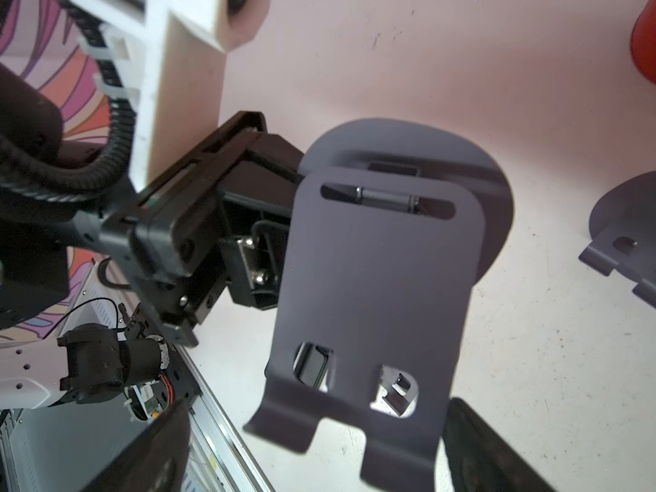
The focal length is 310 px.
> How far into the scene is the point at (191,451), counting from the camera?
approx. 43.6 cm
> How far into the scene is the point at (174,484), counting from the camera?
approx. 8.4 cm
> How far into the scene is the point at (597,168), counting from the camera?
approx. 27.4 cm
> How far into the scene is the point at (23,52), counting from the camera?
approx. 43.1 cm
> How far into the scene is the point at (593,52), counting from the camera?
approx. 28.8 cm
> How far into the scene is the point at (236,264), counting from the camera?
approx. 13.5 cm
